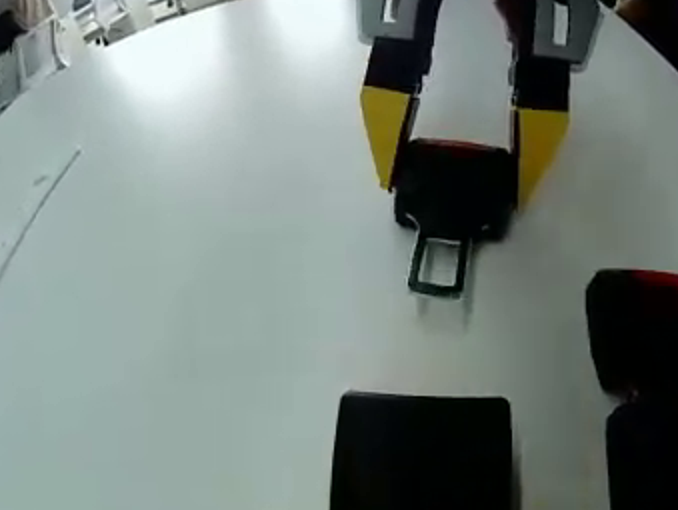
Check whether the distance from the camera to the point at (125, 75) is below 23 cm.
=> No
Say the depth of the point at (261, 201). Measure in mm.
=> About 215 mm from the camera.
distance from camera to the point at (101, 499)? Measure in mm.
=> Somewhere near 127 mm.
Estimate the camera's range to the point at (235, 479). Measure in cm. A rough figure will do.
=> I'd estimate 13 cm.
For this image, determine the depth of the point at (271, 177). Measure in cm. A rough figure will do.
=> I'd estimate 23 cm.
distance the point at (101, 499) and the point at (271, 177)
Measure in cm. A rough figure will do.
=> Around 17 cm, point to point.
